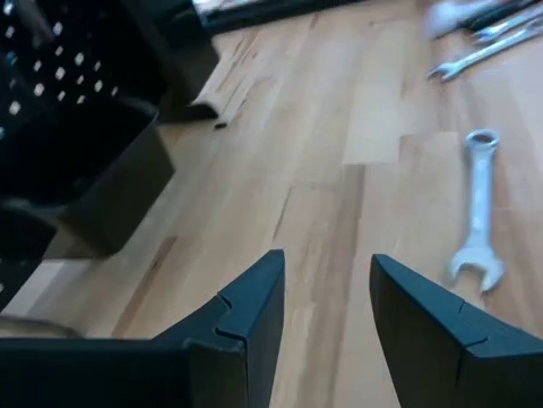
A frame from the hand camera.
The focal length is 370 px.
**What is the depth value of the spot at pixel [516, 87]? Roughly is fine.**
28 centimeters

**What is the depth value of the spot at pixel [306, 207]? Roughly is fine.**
27 centimeters

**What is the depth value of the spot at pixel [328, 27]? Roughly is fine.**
50 centimeters

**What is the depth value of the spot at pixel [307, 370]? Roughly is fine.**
18 centimeters

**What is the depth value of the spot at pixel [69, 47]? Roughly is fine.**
31 centimeters

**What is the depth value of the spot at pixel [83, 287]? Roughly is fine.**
29 centimeters

